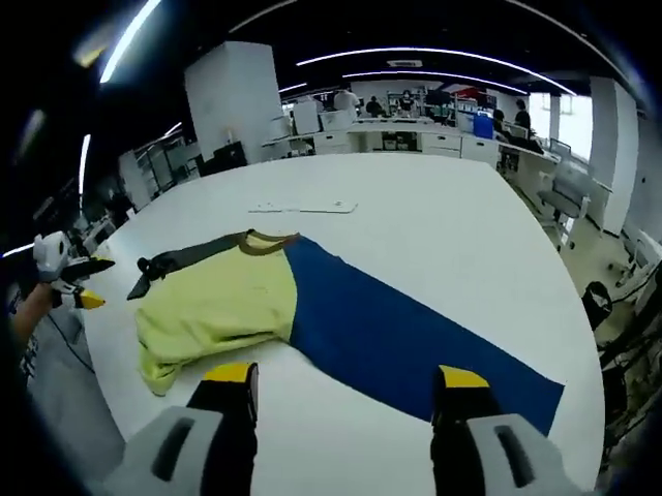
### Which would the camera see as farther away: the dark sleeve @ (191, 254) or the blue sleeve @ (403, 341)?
the dark sleeve

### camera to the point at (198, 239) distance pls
around 1.6 feet

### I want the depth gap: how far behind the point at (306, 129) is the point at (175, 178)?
around 6.0 feet

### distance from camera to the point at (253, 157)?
around 8.0 feet

